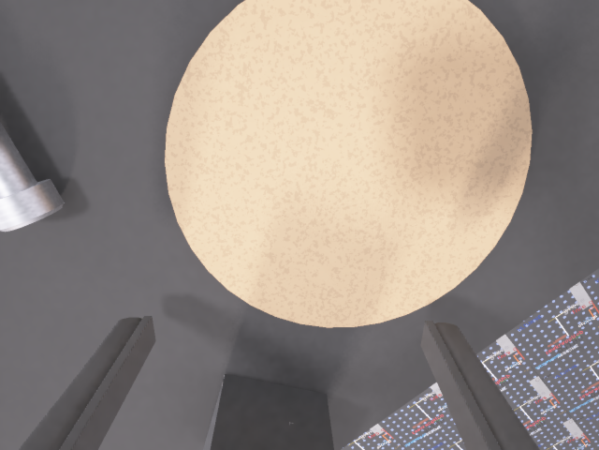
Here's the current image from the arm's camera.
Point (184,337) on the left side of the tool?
Yes.
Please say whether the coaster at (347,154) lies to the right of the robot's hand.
Yes.
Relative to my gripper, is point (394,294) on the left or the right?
Right.
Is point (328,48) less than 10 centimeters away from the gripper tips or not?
Yes.
